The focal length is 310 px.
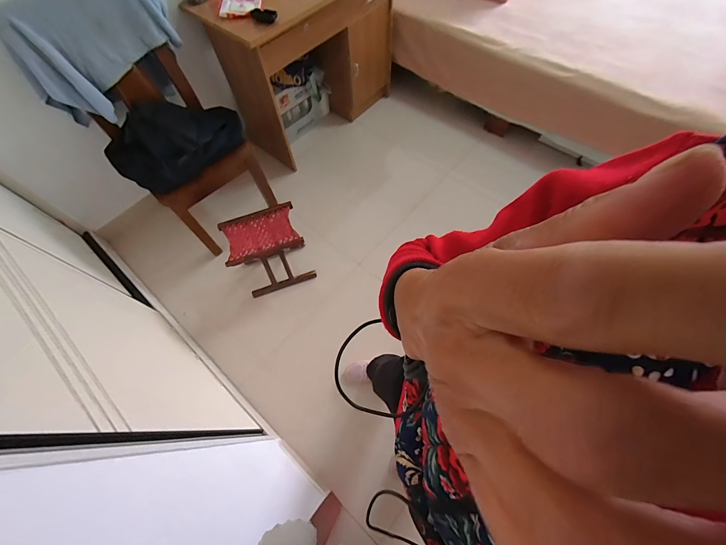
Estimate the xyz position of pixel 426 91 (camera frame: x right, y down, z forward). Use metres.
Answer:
(0.408, -1.165, 2.009)

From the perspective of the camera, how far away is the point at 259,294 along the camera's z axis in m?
1.48

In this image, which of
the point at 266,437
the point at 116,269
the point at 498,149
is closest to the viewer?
the point at 266,437

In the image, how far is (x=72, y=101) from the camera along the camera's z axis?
3.817 feet

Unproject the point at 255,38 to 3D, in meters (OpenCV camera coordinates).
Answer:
(-0.417, -0.904, 1.204)

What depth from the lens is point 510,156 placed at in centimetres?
193.2

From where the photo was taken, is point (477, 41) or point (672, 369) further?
point (477, 41)

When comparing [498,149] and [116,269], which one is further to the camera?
[498,149]

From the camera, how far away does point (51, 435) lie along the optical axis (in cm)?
40.3

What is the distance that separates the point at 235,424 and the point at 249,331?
46.2cm

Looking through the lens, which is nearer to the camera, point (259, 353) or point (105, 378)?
point (105, 378)

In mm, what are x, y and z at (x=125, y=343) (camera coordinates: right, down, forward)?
(-722, 216, 948)

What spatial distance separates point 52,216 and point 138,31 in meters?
0.88

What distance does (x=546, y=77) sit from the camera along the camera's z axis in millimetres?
1615

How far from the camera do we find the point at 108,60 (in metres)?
1.19

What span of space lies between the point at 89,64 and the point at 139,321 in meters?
0.97

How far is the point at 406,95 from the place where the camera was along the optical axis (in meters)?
2.06

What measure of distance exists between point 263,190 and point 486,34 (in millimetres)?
1470

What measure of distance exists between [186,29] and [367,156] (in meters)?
1.16

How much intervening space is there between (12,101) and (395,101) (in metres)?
1.83

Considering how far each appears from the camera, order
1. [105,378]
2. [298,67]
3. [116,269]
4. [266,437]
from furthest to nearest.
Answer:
[298,67] > [116,269] > [266,437] > [105,378]

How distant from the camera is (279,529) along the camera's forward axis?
353 millimetres

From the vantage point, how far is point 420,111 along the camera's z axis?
2.06 metres
